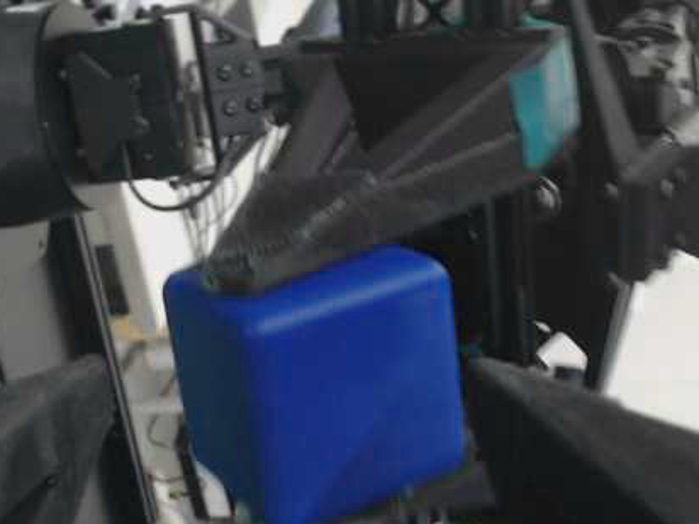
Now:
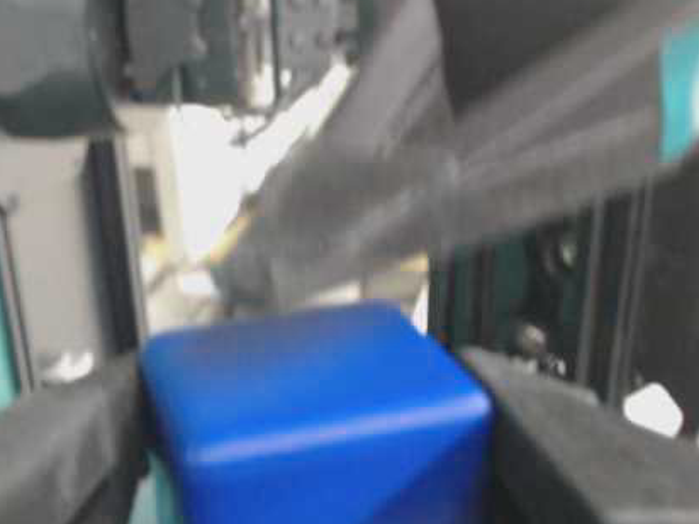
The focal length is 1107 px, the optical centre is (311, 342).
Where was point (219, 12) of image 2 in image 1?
[157, 91]
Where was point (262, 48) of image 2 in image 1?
[199, 118]
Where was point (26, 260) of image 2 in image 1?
[5, 340]
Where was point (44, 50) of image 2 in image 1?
[3, 142]
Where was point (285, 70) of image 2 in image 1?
[223, 136]
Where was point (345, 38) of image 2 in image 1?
[272, 100]
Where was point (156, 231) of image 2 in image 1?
[123, 309]
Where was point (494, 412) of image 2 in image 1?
moved
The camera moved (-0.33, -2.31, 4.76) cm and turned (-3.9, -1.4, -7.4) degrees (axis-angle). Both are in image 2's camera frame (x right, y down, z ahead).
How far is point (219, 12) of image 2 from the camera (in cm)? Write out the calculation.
In image 1: (157, 91)
Lens distortion: small
Without the rotation = (157, 91) rotated by (3.9, 1.4, 7.4) degrees = (221, -5)
Shift in y = -5 - 12 = -17 px
Pixels from centre = -5 - 342 = -347 px
Depth = (focal length × move down - pixels from centre × move ahead) / shift = (1107 × (-2.31) - (-347) × 4.76) / (-17) = (-2557.17 - (-1651.72)) / (-17) = -905.45 / (-17) = 53.3 cm
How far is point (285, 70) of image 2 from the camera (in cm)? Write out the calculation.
In image 1: (223, 136)
Lens distortion: small
Without the rotation = (223, 136) rotated by (3.9, 1.4, 7.4) degrees = (281, 49)
Shift in y = 49 - 70 = -21 px
Pixels from centre = 49 - 342 = -293 px
Depth = (focal length × move down - pixels from centre × move ahead) / shift = (1107 × (-2.31) - (-293) × 4.76) / (-21) = (-2557.17 - (-1394.68)) / (-21) = -1162.49 / (-21) = 55.4 cm
